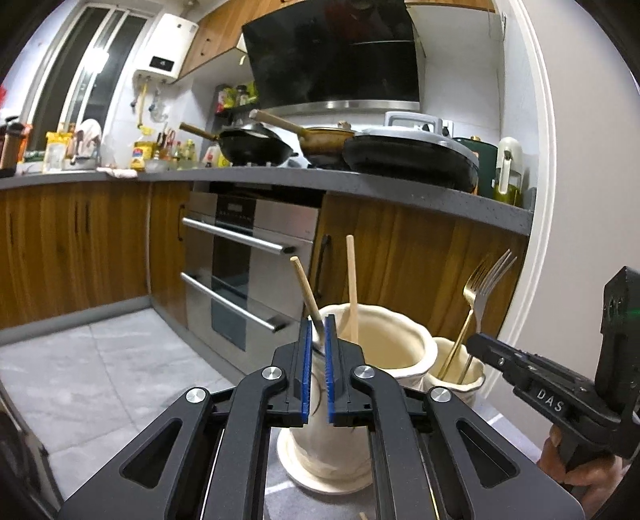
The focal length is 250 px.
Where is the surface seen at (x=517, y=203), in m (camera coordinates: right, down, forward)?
(0.373, -0.116, 0.347)

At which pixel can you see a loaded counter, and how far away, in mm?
(360,180), 463 mm

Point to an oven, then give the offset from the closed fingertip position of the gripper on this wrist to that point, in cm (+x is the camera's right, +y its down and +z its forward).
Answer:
[240,256], offset (-23.7, -5.8, 57.7)

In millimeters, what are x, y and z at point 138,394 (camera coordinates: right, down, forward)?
(-684, 490, 641)

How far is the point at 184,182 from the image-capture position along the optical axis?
0.845 metres

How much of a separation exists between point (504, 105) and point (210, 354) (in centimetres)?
155.0

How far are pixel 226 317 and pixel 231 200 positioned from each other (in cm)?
39.4

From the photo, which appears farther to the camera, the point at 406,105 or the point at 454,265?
the point at 406,105

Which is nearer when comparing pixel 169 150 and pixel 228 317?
pixel 228 317

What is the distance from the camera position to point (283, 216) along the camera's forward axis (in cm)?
60.6

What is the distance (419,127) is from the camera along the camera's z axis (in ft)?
1.518

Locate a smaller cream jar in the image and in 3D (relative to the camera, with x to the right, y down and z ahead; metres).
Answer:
(460, 364), at (0.132, 0.094, 0.191)

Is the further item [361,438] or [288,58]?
[288,58]

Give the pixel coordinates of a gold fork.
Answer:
(480, 292)

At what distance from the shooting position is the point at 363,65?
0.792m

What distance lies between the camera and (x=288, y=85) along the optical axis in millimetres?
1028

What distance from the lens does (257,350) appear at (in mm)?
736

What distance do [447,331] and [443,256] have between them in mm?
152

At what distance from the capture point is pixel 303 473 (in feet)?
0.485

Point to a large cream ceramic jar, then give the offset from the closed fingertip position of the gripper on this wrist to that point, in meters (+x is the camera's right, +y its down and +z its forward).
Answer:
[380, 352], offset (0.044, 0.030, 0.039)

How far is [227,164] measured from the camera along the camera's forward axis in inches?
51.33

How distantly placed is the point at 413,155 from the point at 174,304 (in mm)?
1139
